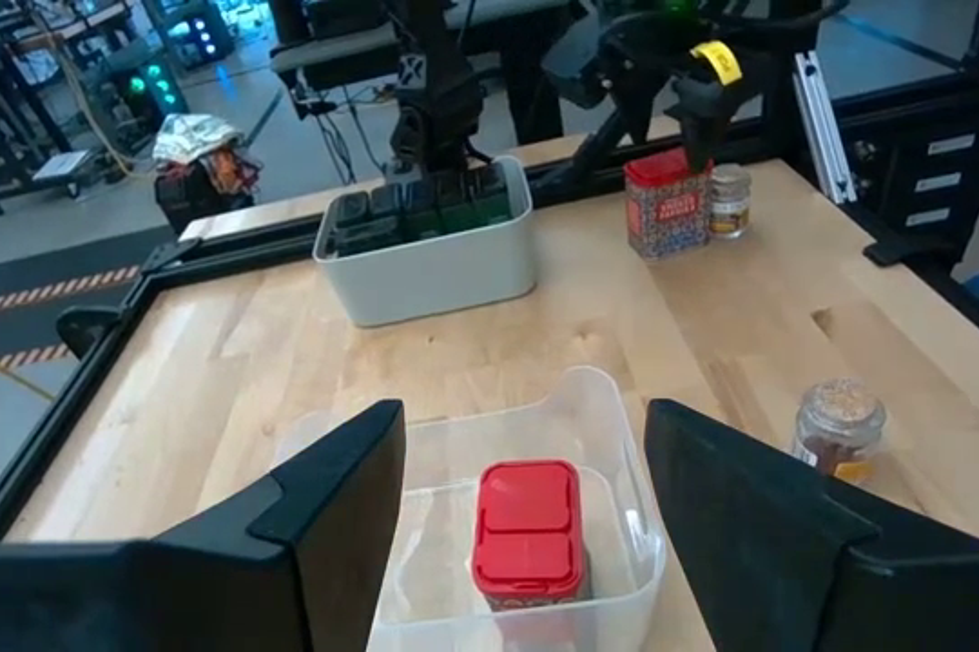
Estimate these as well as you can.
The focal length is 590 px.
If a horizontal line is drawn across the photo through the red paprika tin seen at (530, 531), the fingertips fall above it.
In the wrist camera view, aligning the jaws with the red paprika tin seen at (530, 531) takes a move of 0.02 m to the right and 0.12 m down.
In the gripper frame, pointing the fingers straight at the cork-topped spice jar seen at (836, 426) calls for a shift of 0.18 m to the right and 0.10 m down.
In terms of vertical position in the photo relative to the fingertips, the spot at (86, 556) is further down.
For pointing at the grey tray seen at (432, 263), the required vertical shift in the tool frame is down.
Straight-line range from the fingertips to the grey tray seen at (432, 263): 0.40 m.
